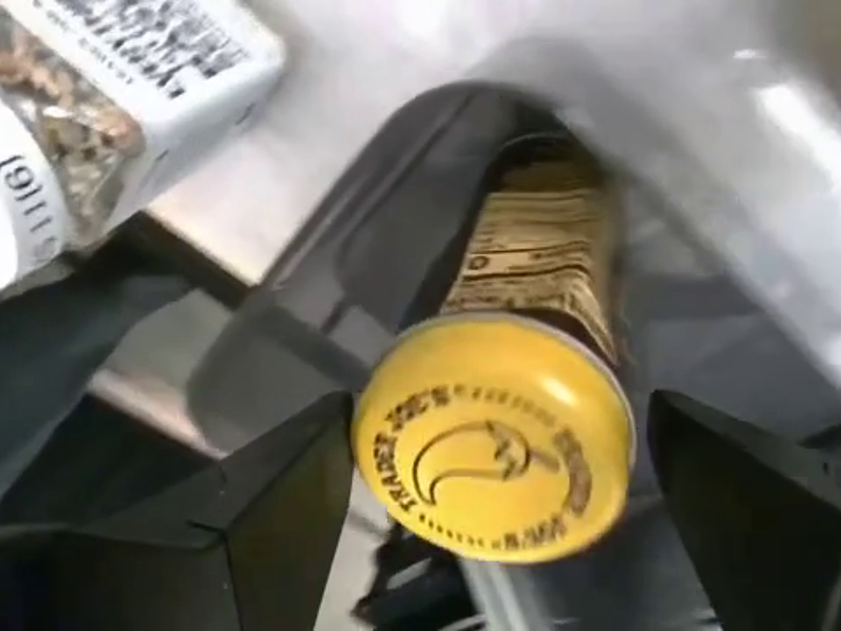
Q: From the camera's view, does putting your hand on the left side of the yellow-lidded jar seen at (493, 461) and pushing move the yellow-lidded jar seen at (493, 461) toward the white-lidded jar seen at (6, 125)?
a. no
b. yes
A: a
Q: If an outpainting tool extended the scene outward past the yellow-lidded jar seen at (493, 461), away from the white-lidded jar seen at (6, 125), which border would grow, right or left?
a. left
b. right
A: b
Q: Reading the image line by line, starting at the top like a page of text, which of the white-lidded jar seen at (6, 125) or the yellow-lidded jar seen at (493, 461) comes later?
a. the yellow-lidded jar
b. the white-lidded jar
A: a
